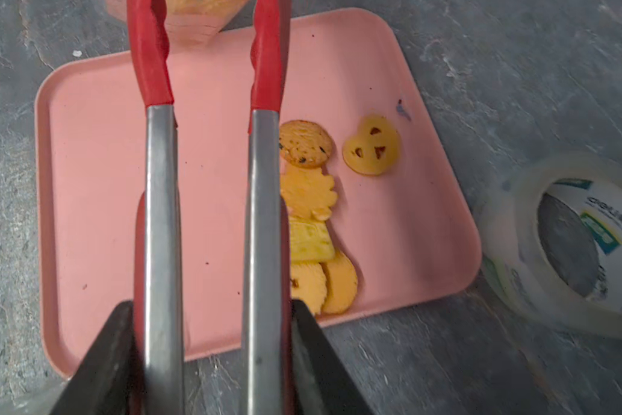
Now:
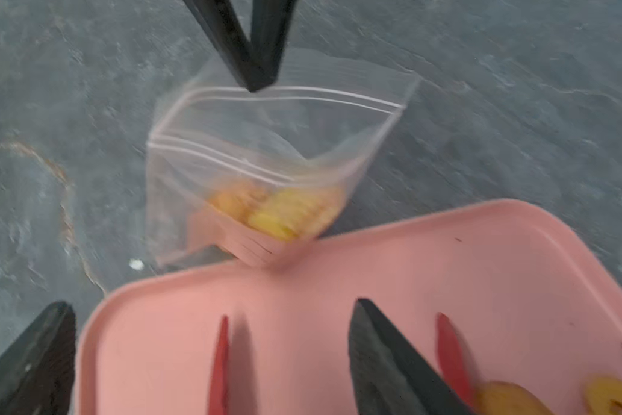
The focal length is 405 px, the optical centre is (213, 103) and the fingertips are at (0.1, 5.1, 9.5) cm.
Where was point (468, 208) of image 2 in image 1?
[324, 13]
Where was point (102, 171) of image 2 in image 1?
out of view
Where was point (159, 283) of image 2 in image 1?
[91, 62]
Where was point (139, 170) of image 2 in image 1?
out of view
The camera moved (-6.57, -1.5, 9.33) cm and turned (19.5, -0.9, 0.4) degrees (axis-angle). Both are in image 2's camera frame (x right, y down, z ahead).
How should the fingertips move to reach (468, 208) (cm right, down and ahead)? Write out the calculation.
Match in image 1: (324, 13)
Lens distortion: small
With the camera's turn undone = (324, 13) rotated by (-19.5, 0.9, -0.4) degrees = (329, 152)
Disparity in x = 329 − 468 = -139 px
Pixels from centre = 329 − 213 = 116 px
Depth = (focal length × move right − pixels from centre × move ahead) ÷ disparity = (405 × (-6.57) − 116 × 9.33) ÷ (-139) = (-2660.85 − 1082.28) ÷ (-139) = -3743.13 ÷ (-139) = 26.9 cm
Right of the camera ≈ 17.0 cm
Down from the camera ≈ 6.5 cm
From the fingertips = (right, down, depth) − fingertips = (17.0, 6.5, 26.9) − (0.1, 5.1, 9.5) = (16.9, 1.4, 17.4) cm
Would closing now pinch that exact spot? no
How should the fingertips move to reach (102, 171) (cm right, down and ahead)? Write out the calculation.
Match in image 1: out of view, so can't triangulate
Depth by eye ≈ 31.2 cm
Right of the camera ≈ -8.6 cm
Down from the camera ≈ 4.9 cm
From the fingertips = (right, down, depth) − fingertips = (-8.6, 4.9, 31.2) − (0.1, 5.1, 9.5) = (-8.7, -0.2, 21.7) cm
Would closing now pinch that exact spot? no
